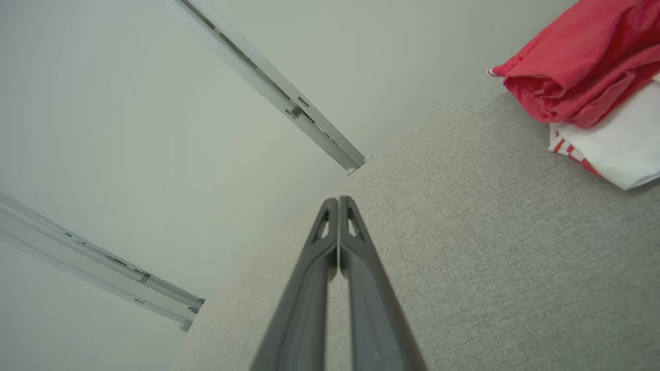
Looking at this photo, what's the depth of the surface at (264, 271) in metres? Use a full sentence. As far as I can tell, the surface at (264, 271) is 0.465 meters from the camera.
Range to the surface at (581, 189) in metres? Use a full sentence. Seen from the camera, the surface at (581, 189) lies at a depth of 0.169 meters.
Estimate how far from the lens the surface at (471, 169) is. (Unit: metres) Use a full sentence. The surface at (471, 169) lies at roughly 0.252 meters from the camera.
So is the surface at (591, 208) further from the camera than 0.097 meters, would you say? yes
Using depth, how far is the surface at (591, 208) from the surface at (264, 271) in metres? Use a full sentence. A straight line from the surface at (591, 208) to the surface at (264, 271) would be 0.444 meters long.
